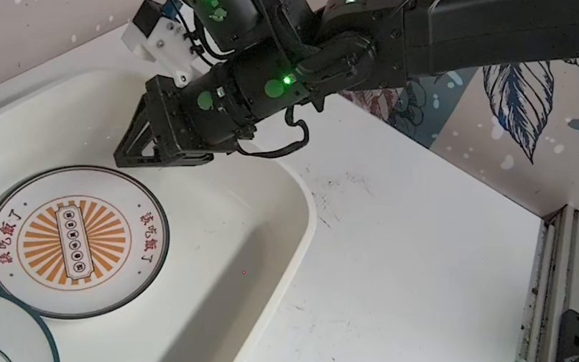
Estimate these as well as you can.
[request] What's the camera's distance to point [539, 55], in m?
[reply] 0.316 m.
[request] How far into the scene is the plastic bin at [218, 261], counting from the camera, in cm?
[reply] 53.5 cm.
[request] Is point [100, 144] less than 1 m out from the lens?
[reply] Yes.
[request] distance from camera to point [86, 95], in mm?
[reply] 534 mm.
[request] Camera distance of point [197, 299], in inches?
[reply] 19.7 in.
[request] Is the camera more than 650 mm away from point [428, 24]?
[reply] No.
